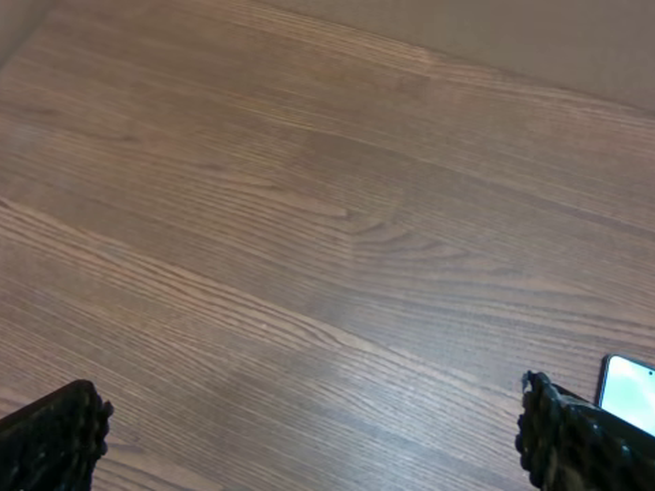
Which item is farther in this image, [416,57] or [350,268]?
[416,57]

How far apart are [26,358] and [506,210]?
0.499 m

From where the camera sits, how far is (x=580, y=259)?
1.499 feet

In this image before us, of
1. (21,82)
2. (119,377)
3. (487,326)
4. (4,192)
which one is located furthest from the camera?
(21,82)

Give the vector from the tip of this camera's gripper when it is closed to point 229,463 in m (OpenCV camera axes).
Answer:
(-0.080, 0.153, 0.281)

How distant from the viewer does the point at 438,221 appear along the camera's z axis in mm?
469

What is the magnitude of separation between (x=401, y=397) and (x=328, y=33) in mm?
450

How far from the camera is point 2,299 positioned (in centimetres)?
42.5

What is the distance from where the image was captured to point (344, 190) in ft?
1.579

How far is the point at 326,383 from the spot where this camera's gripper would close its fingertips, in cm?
32.1

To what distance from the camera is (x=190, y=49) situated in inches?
21.81

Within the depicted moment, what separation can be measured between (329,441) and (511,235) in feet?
0.900

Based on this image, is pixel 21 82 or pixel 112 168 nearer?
pixel 112 168

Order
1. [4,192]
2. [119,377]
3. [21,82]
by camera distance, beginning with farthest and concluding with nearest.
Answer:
[21,82]
[4,192]
[119,377]

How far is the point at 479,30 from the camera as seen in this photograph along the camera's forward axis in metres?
0.520

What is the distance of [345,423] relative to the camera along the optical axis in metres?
0.390

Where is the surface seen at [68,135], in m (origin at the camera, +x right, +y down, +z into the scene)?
(-0.298, -0.127, 0.500)

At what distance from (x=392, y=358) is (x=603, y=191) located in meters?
0.301

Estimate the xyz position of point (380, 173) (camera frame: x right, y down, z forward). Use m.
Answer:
(0.057, -0.079, 0.490)

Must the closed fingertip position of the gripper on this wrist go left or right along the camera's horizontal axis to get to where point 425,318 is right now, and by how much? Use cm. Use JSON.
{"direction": "right", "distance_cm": 9.7}

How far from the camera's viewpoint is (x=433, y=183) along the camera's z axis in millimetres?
487

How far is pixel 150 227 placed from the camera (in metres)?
0.458

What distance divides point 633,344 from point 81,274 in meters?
0.542

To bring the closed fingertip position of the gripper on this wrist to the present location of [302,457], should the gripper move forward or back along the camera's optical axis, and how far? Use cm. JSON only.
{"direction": "forward", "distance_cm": 28.4}

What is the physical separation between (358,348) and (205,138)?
28.9 cm

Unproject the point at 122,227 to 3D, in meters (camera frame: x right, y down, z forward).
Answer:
(-0.215, -0.019, 0.457)

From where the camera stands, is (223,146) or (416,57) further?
(416,57)
